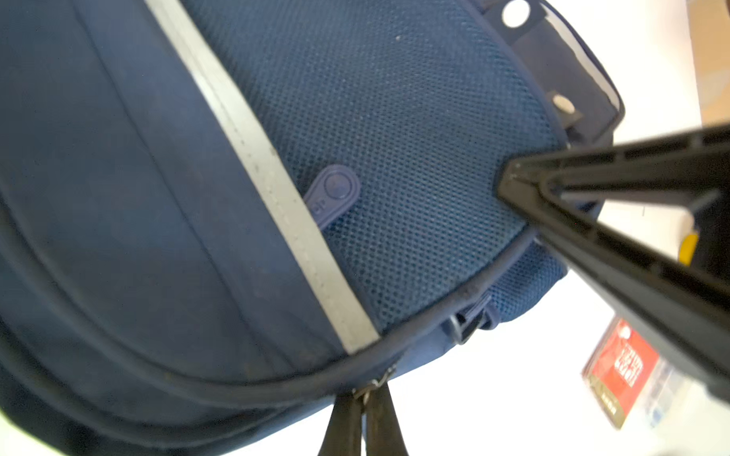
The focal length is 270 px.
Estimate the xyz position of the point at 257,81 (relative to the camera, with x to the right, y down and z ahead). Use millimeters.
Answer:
(-32, -41, 80)

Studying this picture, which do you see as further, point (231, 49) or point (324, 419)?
point (324, 419)

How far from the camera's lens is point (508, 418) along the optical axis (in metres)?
0.262

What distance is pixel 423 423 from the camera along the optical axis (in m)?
0.235

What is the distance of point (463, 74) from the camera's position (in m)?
0.100

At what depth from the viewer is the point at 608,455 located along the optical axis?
0.296 m

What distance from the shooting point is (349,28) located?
0.312ft

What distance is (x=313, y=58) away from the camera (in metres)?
0.088

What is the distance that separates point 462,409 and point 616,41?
1.659ft

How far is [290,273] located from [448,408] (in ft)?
0.782

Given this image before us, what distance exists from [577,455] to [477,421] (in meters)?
0.136

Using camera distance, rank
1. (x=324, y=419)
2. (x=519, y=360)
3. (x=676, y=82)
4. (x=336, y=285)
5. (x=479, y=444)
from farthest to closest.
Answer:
(x=676, y=82) → (x=519, y=360) → (x=479, y=444) → (x=324, y=419) → (x=336, y=285)

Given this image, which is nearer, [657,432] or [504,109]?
[504,109]

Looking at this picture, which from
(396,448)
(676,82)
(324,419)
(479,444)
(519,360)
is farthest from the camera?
(676,82)

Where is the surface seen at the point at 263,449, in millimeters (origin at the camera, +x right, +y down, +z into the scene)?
(-75, 154, 195)

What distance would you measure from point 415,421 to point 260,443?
0.128 metres

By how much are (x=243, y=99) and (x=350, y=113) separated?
0.103 ft

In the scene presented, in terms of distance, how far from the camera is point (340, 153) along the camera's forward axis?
3.24 inches

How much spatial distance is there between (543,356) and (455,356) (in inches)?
4.34

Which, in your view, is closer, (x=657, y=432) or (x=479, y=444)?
(x=479, y=444)

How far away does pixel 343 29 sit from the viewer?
0.094 metres

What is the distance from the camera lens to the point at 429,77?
0.098m

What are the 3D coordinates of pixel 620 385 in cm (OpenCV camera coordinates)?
(29.4, 17.0, 30.5)
